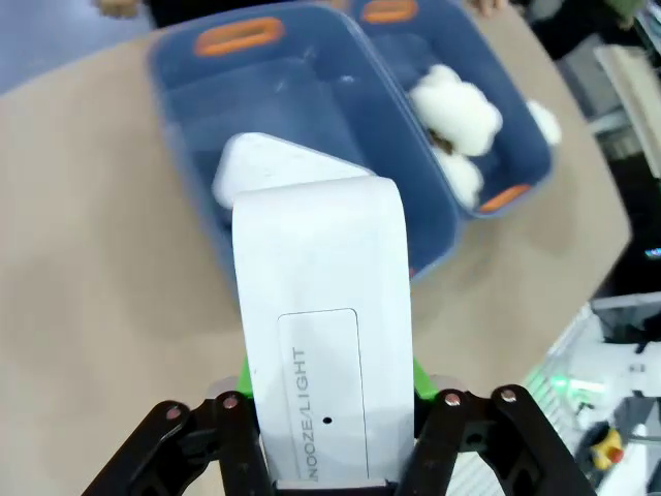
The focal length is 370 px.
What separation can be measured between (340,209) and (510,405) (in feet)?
0.25

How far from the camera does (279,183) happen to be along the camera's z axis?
0.30 m

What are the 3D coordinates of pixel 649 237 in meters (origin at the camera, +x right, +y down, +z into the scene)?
(1.917, -0.099, 1.664)

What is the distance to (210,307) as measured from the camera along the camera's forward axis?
0.32 metres

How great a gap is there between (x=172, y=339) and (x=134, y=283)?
0.06 meters

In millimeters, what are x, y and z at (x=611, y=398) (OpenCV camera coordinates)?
(590, 303, 583)

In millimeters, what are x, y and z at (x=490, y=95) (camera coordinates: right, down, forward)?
(213, -210, 437)

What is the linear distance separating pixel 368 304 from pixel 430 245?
0.25 m

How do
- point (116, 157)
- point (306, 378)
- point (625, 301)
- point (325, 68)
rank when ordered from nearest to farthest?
point (306, 378) → point (116, 157) → point (325, 68) → point (625, 301)

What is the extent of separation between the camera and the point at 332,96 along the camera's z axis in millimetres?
389

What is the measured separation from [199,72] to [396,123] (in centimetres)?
20.1

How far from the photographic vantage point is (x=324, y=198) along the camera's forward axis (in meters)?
0.10

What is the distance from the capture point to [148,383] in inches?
11.33

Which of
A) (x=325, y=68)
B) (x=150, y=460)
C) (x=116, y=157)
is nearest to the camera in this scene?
(x=150, y=460)

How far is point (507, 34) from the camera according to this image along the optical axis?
23.30 inches

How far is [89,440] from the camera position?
25.5 centimetres

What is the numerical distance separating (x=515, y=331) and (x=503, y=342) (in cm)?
2.9

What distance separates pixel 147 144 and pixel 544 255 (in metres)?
0.54

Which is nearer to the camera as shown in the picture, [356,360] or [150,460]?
[150,460]

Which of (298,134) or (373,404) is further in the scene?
(298,134)

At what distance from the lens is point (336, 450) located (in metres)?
0.10

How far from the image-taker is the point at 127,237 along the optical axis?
0.30m

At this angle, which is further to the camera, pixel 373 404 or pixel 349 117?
pixel 349 117
